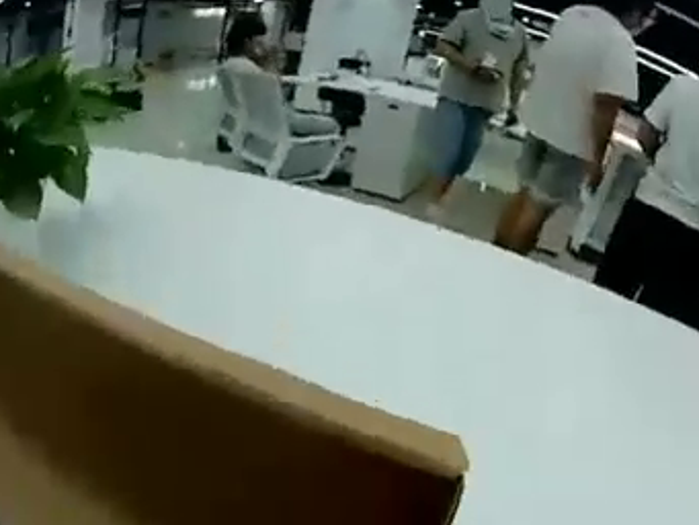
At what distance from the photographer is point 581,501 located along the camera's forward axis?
0.313 m

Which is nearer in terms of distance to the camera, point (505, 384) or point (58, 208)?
point (505, 384)

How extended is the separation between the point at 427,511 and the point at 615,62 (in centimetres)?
200.2

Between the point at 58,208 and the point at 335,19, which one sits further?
the point at 335,19

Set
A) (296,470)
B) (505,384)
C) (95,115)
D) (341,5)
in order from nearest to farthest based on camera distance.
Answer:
(296,470), (505,384), (95,115), (341,5)

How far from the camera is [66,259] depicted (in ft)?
1.871

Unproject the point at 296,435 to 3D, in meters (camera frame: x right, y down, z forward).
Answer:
(-0.013, 0.040, 0.095)

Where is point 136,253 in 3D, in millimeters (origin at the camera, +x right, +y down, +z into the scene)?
(-324, -26, 603)

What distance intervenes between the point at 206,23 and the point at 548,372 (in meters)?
6.723

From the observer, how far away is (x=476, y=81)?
2.517 meters

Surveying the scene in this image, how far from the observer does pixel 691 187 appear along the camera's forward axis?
3.860ft

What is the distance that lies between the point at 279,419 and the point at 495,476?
32.2cm

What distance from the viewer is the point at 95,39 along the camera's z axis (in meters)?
5.273

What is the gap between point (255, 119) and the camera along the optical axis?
2151 millimetres

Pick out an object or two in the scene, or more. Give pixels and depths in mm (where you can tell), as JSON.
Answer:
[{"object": "potted green plant", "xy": [7, 140]}, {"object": "lid", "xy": [171, 460]}, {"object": "tabletop", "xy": [499, 376], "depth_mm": 464}]

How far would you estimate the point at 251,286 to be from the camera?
561mm

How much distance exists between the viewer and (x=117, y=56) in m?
5.668
